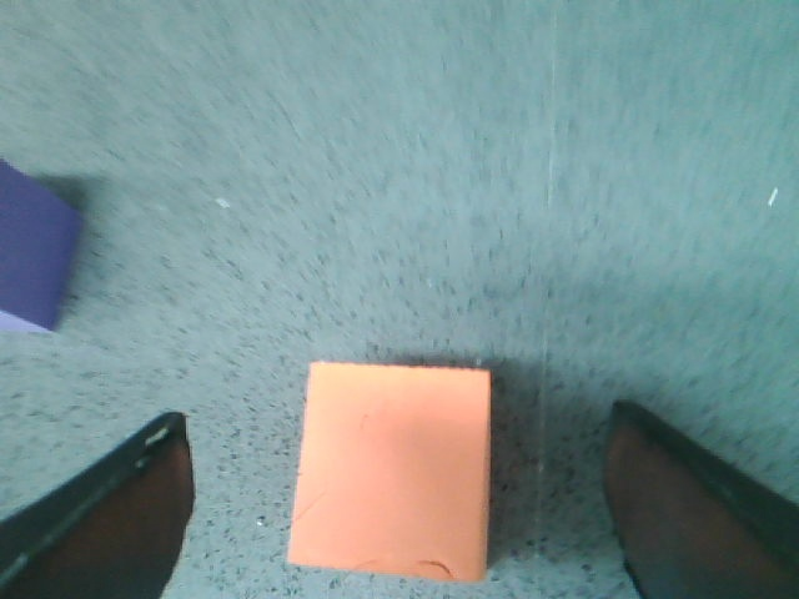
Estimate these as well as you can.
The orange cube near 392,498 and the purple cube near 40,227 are 20 cm apart.
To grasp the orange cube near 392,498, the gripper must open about 6 cm.
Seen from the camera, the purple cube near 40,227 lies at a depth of 27 cm.
